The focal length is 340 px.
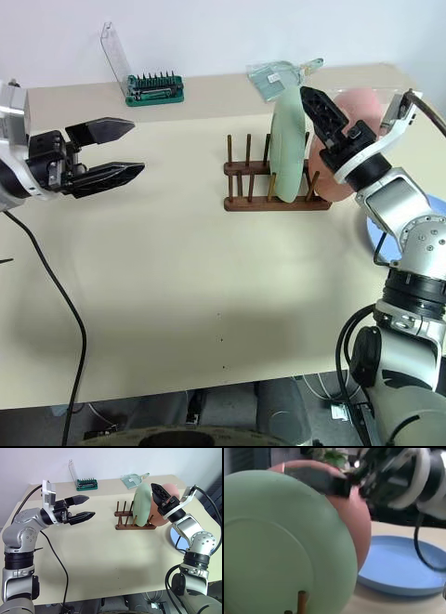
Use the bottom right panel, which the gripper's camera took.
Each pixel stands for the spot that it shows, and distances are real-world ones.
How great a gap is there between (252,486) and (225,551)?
0.074 m

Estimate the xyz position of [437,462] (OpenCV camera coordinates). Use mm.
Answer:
(95, -63, 333)

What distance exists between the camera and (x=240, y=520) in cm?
30.4

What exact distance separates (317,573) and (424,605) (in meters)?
0.236

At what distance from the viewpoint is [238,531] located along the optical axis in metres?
0.308

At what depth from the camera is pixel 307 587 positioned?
31.3 cm

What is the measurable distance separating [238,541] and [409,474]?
167 mm

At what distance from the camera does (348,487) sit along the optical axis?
0.355m

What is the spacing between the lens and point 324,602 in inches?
12.53

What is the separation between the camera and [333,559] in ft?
0.988

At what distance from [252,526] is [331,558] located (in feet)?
0.254

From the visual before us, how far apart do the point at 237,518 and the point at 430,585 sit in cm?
33.4

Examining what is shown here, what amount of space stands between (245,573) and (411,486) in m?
0.177

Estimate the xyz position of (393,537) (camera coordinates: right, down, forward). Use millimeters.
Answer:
(110, 14, 660)

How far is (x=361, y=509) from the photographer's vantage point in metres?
0.380

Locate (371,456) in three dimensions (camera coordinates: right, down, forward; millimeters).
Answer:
(32, -67, 321)

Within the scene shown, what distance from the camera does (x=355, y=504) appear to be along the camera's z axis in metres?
0.371

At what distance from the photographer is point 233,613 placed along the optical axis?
0.349 metres
